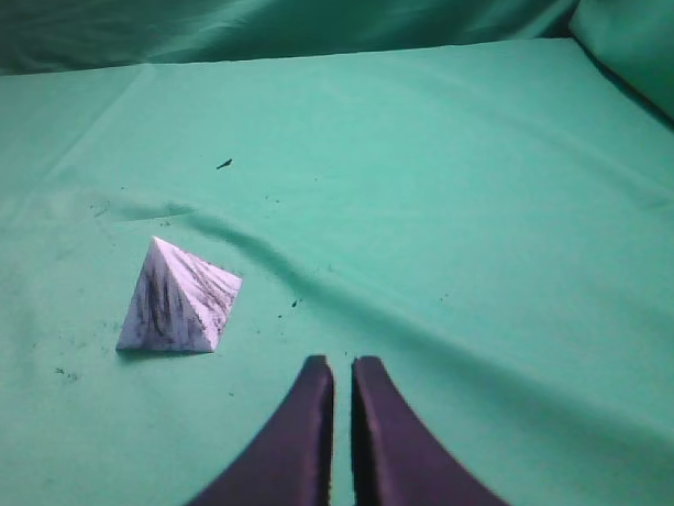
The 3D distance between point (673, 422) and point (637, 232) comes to 14.1 cm.
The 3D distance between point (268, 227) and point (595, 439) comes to 23.5 cm.
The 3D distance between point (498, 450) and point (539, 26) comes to 50.0 cm.
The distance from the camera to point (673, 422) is 25.5 cm.
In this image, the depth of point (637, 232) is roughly 35.4 cm.
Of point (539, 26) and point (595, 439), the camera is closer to point (595, 439).
